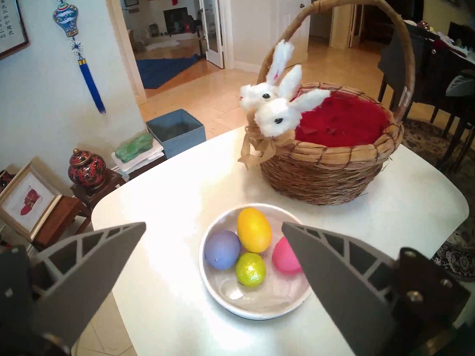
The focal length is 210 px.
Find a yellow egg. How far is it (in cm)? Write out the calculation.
Location: (254, 227)
Edge pixels: (244, 208), (262, 251)
Span in pixels = √((262 - 244)² + (251 - 208)²) = 47 px
Physical span ≈ 5.4 cm
Depth = focal length · physical span / span in pixels = 210 · 5.4 / 47 = 24.1 cm
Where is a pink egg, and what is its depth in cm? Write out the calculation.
Location: (284, 259)
Edge pixels: (276, 244), (292, 275)
Span in pixels = √((292 - 276)² + (275 - 244)²) = 35 px
Physical span ≈ 3.8 cm
Depth = focal length · physical span / span in pixels = 210 · 3.8 / 35 = 22.8 cm
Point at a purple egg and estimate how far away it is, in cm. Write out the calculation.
Location: (221, 249)
Edge pixels: (216, 268), (228, 230)
Span in pixels = √((228 - 216)² + (268 - 230)²) = 40 px
Physical span ≈ 4.6 cm
Depth = focal length · physical span / span in pixels = 210 · 4.6 / 40 = 24.1 cm
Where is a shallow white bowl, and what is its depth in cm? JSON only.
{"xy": [280, 293], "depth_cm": 22.1}
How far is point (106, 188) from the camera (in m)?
1.186
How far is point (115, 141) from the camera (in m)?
1.404
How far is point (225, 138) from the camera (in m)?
0.497
